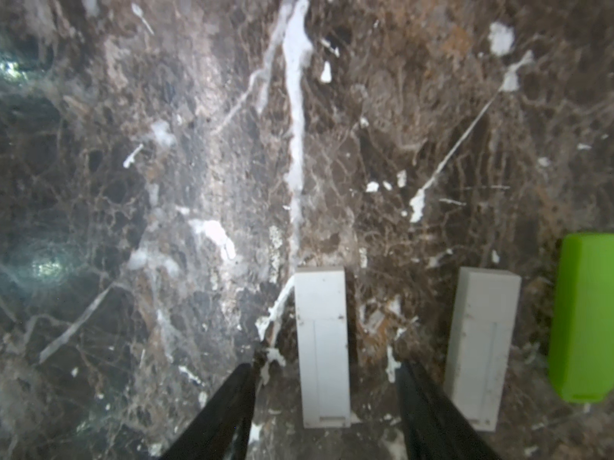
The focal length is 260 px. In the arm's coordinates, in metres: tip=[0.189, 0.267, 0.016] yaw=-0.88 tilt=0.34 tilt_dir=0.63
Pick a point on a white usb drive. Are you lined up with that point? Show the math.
White usb drive: at (322, 342)
Going straight down, the gripper lands at: (330, 374)
Error right in the picture ≈ -0.003 m
Error up in the picture ≈ 0.012 m
Picture right, in the arm's axes = (cos(yaw), sin(yaw)) = (cos(-0.88), sin(-0.88)) = (0.637, -0.771)
Picture up, in the arm's axes = (-sin(yaw), cos(yaw)) = (0.771, 0.637)
Move = error right * picture right + error up * picture up = -0.003 * (0.637, -0.771) + 0.012 * (0.771, 0.637) = (0.007, 0.010) m
New position = tip + move = (0.189, 0.267) + (0.007, 0.010) = (0.196, 0.277) m
Distance to move = sqrt(0.007^2 + 0.010^2) = 0.012 m
Lined up (within 0.02 m)? 0.012 < 0.02, so yes
